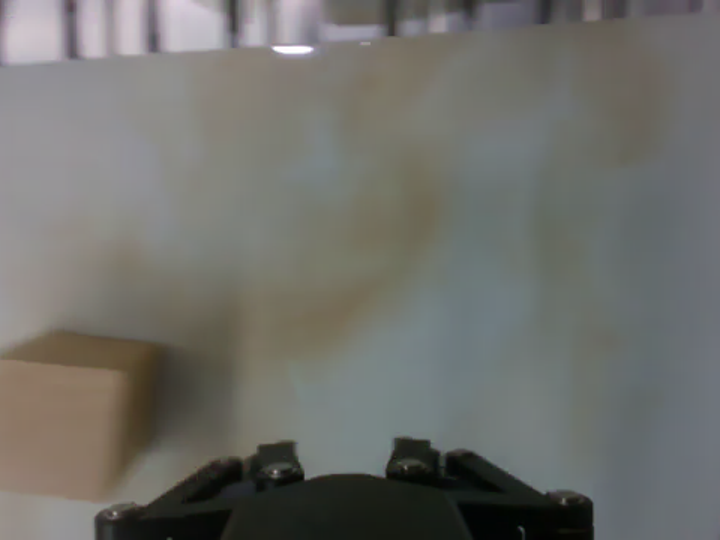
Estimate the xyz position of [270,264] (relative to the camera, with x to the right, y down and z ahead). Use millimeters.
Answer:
(-47, -3, 353)

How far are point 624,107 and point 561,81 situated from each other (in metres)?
0.036

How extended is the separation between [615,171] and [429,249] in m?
0.106

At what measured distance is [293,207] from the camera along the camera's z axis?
0.350m

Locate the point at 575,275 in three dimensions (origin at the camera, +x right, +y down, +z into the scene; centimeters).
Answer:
(11.5, 0.3, 36.2)

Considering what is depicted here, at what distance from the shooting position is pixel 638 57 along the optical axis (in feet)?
1.159

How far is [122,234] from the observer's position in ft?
1.139

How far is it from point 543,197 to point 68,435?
10.11 inches

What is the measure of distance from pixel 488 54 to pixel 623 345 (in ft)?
0.558

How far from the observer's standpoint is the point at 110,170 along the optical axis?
34.4cm

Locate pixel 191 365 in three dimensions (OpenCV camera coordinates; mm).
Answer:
(-88, 50, 355)

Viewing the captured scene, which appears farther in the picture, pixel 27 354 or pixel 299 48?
pixel 299 48

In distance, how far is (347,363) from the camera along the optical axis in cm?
36.0

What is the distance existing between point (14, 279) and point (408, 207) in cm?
20.5

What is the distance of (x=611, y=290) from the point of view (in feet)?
1.193

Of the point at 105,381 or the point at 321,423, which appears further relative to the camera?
the point at 321,423

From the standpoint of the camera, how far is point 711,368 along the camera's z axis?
1.216ft

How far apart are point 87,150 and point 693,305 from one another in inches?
12.89

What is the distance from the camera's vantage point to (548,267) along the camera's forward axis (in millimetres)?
361

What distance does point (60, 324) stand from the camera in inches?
13.77
